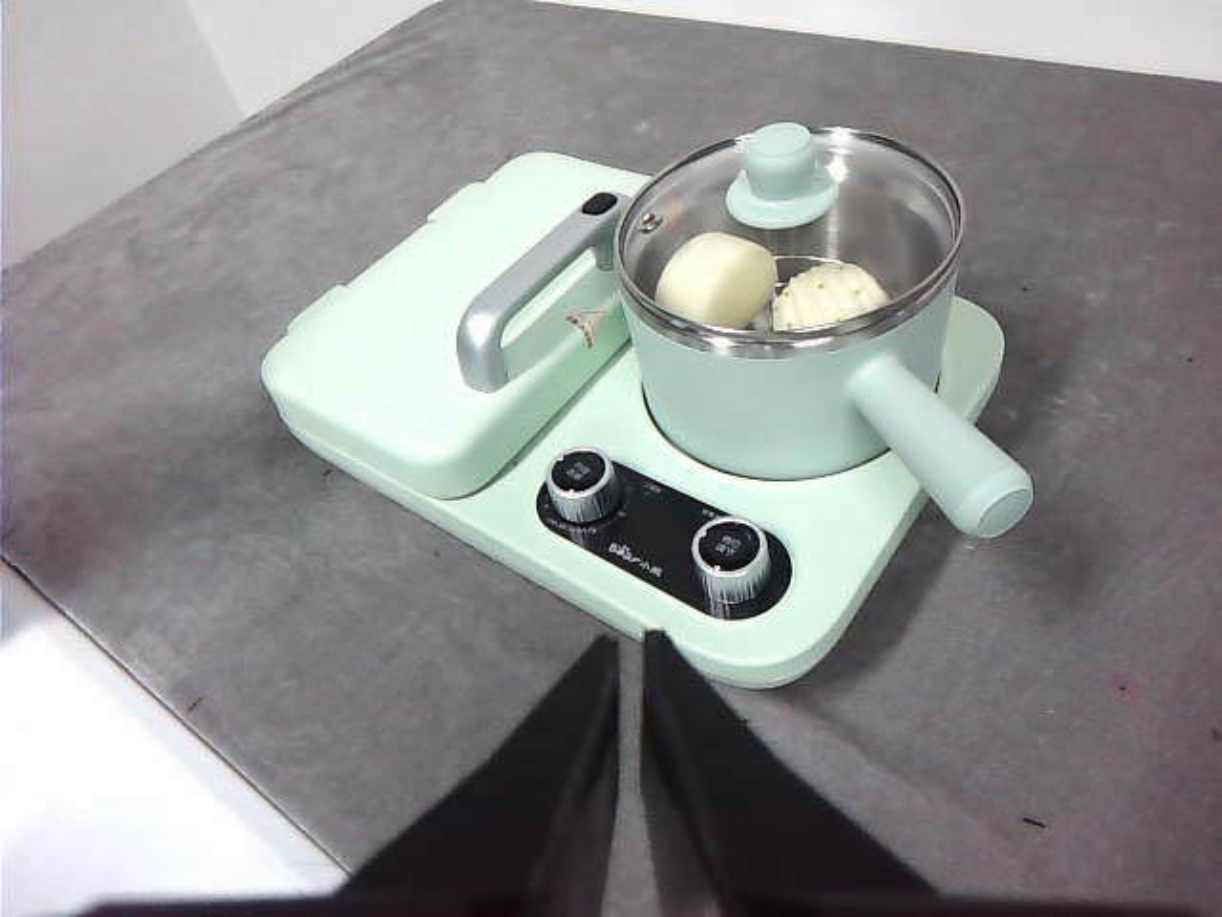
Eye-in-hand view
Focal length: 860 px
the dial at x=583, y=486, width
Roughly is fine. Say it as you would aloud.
Three centimetres
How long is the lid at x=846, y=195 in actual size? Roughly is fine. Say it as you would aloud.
Fifteen centimetres
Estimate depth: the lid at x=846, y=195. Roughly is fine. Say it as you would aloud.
Forty-one centimetres
